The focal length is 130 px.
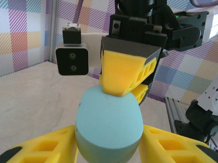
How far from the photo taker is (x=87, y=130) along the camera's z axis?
68mm

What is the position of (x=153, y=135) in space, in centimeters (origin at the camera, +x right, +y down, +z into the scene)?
(2.6, 3.0, 7.4)

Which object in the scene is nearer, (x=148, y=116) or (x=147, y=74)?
(x=147, y=74)

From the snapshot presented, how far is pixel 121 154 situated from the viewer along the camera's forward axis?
64 mm

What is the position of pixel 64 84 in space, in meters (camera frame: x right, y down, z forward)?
(-0.195, 0.011, 0.610)

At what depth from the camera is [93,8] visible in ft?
2.280

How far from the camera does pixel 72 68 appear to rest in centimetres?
18.0

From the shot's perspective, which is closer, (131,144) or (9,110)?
(131,144)

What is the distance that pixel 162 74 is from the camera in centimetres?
71.9

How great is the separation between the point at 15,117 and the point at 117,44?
40.5 cm

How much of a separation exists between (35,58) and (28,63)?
6.0 centimetres

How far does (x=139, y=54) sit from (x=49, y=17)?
2.610 ft

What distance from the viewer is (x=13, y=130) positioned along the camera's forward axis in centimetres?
34.5

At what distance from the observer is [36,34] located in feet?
2.272

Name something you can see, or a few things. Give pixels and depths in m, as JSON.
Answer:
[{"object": "case", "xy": [109, 122], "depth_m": 0.073}]

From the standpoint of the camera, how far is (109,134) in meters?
0.067

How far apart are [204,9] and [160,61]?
0.477 m

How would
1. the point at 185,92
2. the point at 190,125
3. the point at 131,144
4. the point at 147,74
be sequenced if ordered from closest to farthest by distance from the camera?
the point at 131,144 < the point at 147,74 < the point at 190,125 < the point at 185,92
